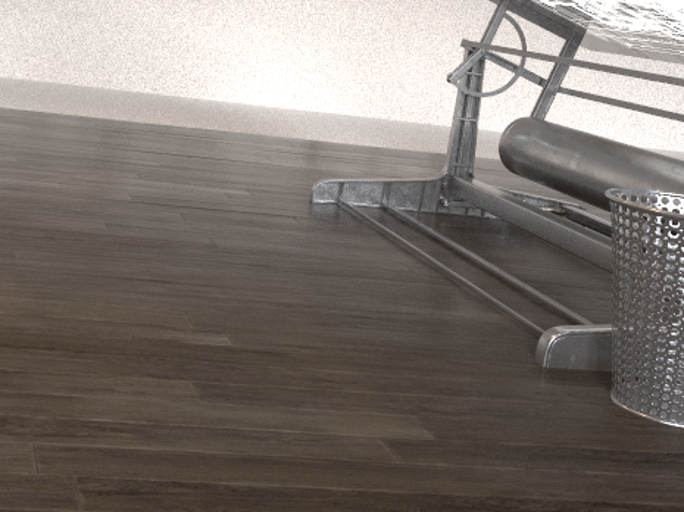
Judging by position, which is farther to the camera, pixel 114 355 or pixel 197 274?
pixel 197 274

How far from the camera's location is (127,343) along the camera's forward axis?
236 cm

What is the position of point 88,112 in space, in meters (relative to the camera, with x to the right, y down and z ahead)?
(-1.17, -0.66, 5.95)

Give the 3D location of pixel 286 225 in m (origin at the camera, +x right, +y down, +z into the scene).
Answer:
(-0.16, -0.09, 3.77)

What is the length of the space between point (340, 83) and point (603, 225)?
3.70m

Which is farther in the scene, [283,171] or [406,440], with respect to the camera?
[283,171]

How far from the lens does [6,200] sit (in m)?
3.50

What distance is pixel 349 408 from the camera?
2205 mm

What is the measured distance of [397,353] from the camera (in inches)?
101

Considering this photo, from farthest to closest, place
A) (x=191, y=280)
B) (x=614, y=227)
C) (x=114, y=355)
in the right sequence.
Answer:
(x=191, y=280)
(x=614, y=227)
(x=114, y=355)

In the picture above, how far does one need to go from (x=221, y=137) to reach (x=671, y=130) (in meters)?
3.71

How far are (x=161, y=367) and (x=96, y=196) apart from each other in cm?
161

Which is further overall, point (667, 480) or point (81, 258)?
point (81, 258)

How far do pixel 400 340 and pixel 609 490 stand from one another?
739 mm

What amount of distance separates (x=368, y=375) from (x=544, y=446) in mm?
371

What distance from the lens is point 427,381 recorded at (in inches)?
95.4

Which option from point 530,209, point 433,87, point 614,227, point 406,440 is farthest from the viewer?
point 433,87

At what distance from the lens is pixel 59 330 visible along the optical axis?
2373 millimetres

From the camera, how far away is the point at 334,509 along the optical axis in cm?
177

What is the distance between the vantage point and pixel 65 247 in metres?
3.06

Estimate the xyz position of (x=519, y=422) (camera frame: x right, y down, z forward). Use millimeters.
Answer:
(294, 274, 2268)

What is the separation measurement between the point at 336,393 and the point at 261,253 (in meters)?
1.09

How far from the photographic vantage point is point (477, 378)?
8.18 feet
